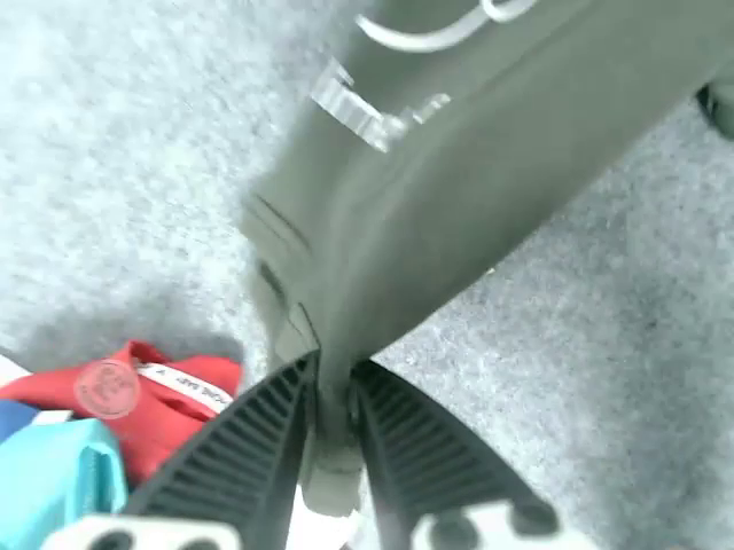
> Which is the more distant of pixel <65, 342> and pixel <463, 450>?
A. pixel <65, 342>
B. pixel <463, 450>
A.
> the depth at pixel <637, 444>?
A. 0.411 m
B. 0.243 m
B.
> How far are pixel <637, 444> and pixel <563, 403> from each other?
A. 0.038 m
B. 0.070 m
A.
> Measure pixel <65, 342> to pixel <270, 151>, straight line.
A. 0.041 m
B. 0.064 m
C. 0.100 m
D. 0.157 m
D.
> Pixel <647, 473> closer than 0.31 m to the lens?
A. Yes
B. No
A.
> How far does the camera sit from pixel <563, 403>?
A. 0.425 m
B. 0.246 m
B.
> What's the as-the-crow-flies distance from pixel <647, 473> to pixel <165, 275>?
A. 0.379 m
B. 0.254 m
C. 0.564 m
B.
